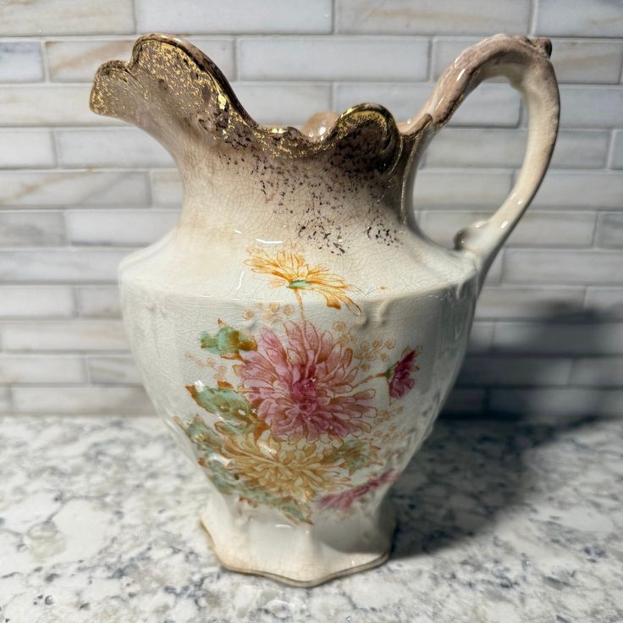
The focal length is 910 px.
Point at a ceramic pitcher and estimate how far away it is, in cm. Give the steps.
Position in the image: (306, 297)
Opposite edges: (277, 576), (323, 115)
Apparent size = sqrt((323 - 277)**2 + (576 - 115)**2) = 463 px
Physical size ~ 24.6 cm
Distance = focal length * physical size / apparent size = 910 * 24.6 / 463 = 48.3 cm
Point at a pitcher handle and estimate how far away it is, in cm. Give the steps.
Position in the image: (541, 126)
Opposite edges: (480, 285), (509, 36)
Apparent size = sqrt((509 - 480)**2 + (285 - 36)**2) = 251 px
Physical size ~ 14.2 cm
Distance = focal length * physical size / apparent size = 910 * 14.2 / 251 = 51.5 cm
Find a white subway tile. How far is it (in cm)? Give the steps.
Position in the image: (333, 58)
Opposite edges: (238, 58), (427, 58)
Apparent size = 427 - 238 = 189 px
Physical size ~ 13.5 cm
Distance = focal length * physical size / apparent size = 910 * 13.5 / 189 = 65.0 cm
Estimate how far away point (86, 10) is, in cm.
63.8
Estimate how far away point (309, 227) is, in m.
0.472
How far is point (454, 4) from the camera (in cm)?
63.4
